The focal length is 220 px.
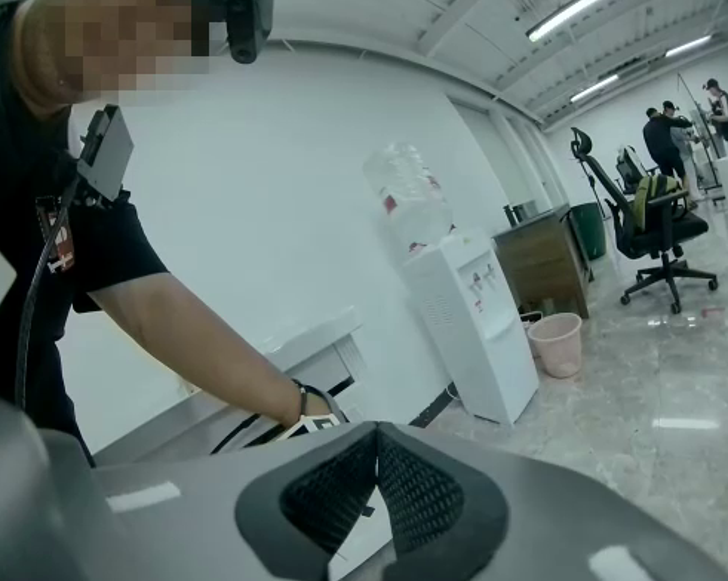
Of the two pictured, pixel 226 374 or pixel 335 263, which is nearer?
pixel 226 374

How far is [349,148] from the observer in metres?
1.266

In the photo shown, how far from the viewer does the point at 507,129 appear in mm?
2863

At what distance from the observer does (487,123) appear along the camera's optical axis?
2.788 meters

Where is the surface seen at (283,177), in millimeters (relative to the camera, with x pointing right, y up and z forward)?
(-406, 574, 1054)

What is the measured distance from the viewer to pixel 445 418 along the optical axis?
1058mm

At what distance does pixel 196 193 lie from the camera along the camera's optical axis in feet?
2.829

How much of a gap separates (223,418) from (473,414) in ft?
3.575

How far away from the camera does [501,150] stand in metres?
2.754

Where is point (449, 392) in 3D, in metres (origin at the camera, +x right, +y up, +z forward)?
(0.511, -0.605, 1.189)

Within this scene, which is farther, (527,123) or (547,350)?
(527,123)

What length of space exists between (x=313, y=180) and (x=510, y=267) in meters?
1.487

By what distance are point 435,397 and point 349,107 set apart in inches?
78.28

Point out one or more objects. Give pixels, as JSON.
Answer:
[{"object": "water dispenser", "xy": [472, 326]}]

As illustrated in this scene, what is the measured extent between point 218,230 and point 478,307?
111.8 cm

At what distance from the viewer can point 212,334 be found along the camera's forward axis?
265 mm

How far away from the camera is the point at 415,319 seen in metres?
1.206

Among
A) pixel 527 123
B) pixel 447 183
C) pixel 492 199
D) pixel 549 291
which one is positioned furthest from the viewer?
pixel 527 123
